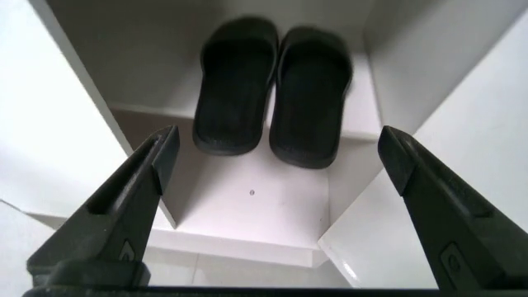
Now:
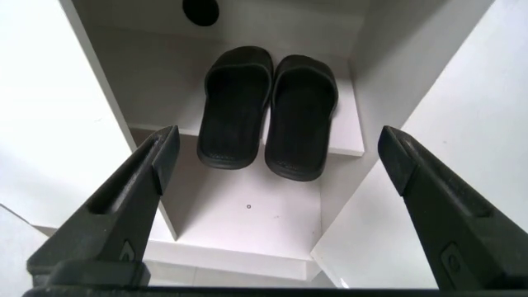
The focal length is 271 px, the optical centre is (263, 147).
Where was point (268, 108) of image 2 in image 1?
[273, 86]
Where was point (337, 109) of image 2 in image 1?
[351, 87]
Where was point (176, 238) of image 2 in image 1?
[175, 227]
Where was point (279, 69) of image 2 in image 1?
[285, 42]
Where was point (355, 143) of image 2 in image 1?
[371, 126]
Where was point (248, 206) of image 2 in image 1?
[252, 192]
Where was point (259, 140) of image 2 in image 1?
[263, 122]
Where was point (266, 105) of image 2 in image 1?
[271, 82]
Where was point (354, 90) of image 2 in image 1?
[369, 65]
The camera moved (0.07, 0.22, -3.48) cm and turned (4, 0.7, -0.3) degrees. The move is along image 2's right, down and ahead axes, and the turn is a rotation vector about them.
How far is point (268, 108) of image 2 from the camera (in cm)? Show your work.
Same point in image 1: (273, 86)
Lens distortion: small
With the camera's turn undone = (273, 86) rotated by (-4, -0.7, 0.3) degrees = (270, 106)
Shift in x = 270 − 268 = 2 px, too small to triangulate
Depth by eye ≈ 33.2 cm
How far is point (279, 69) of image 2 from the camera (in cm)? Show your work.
Same point in image 1: (285, 42)
Lens distortion: small
With the camera's turn undone = (285, 42) rotated by (-4, -0.7, 0.3) degrees = (282, 63)
Shift in y = 63 − 69 = -6 px, too small to triangulate
Depth by eye ≈ 33.3 cm
